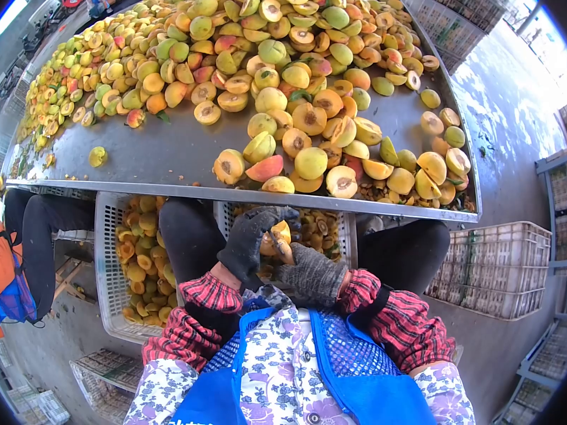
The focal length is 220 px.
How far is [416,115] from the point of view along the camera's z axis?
469 millimetres

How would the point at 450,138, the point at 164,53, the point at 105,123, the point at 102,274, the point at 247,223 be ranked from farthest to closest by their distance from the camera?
the point at 102,274 → the point at 105,123 → the point at 450,138 → the point at 164,53 → the point at 247,223

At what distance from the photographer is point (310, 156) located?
0.378 m

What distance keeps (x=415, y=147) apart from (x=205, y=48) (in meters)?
0.574

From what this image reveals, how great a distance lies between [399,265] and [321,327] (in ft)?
1.011

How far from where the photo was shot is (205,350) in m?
0.278

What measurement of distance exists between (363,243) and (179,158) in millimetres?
618

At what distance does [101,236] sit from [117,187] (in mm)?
344

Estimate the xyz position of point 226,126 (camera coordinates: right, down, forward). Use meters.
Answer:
(-0.130, -0.199, 0.465)

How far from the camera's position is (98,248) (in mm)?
529

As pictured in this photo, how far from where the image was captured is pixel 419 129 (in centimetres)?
46.2

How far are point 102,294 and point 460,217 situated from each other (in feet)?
3.441

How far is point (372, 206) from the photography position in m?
0.372

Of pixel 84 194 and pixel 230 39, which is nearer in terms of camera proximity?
pixel 230 39

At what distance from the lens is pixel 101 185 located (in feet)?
1.233

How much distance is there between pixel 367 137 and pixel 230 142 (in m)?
0.289

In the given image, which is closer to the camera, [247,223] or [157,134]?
[247,223]

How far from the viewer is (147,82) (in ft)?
1.300

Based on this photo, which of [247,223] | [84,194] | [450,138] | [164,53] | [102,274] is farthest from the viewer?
[84,194]

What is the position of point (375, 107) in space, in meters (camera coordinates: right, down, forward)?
(0.235, -0.263, 0.470)

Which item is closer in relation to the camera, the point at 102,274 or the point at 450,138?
the point at 450,138

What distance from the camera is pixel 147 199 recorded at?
1.989 ft

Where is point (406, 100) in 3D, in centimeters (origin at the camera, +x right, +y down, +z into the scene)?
(34.8, -31.0, 48.0)
